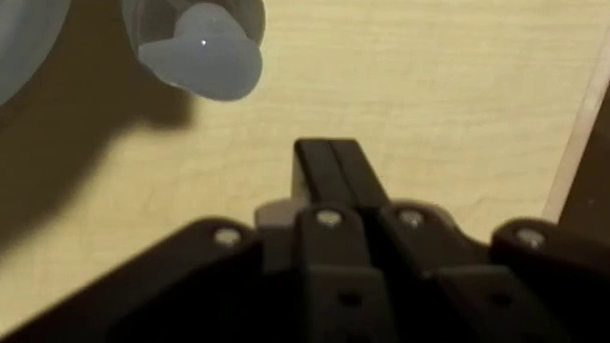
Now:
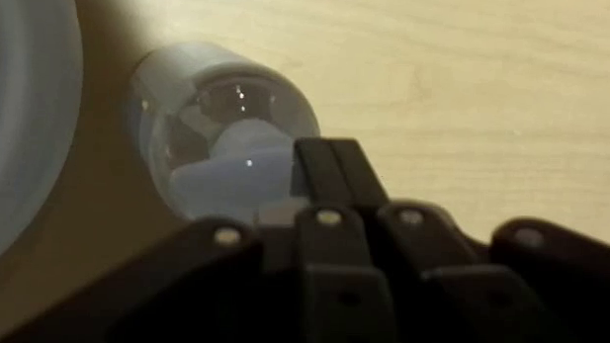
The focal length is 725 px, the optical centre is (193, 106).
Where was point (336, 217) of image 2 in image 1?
on the gripper
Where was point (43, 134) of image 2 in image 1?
out of view
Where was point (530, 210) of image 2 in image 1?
[459, 70]
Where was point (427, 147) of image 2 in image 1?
[373, 15]
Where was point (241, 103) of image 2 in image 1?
out of view
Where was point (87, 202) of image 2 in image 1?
[82, 53]
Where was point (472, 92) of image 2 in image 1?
out of view
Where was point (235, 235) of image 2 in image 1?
on the gripper
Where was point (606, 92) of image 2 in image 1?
out of view
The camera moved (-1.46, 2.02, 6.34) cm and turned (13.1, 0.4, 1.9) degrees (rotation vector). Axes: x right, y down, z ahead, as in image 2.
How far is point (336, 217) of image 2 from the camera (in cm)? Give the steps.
Same point in image 1: it moves with the camera, so can't triangulate
Depth by eye ~ 12.8 cm
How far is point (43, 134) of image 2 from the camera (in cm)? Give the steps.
Same point in image 1: out of view, so can't triangulate
Depth by eye ~ 31.2 cm
